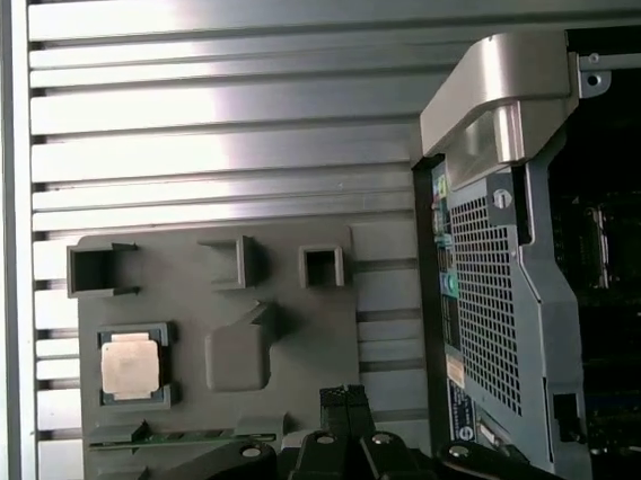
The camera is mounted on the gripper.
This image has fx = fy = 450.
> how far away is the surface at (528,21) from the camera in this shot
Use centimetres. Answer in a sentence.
Along the camera's viewing axis, the surface at (528,21) is 36.9 cm out.
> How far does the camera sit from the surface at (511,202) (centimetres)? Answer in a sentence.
From the viewpoint of this photo, the surface at (511,202) is 20.7 cm away.
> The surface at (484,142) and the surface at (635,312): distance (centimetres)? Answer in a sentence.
Measured in 3D, the distance from the surface at (484,142) to the surface at (635,312) is 22.0 cm.
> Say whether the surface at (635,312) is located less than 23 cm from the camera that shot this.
Nope.
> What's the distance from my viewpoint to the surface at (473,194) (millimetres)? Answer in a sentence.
The estimated depth of the surface at (473,194) from the camera is 259 mm.
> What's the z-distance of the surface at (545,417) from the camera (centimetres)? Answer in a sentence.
The camera is separated from the surface at (545,417) by 19.1 cm.
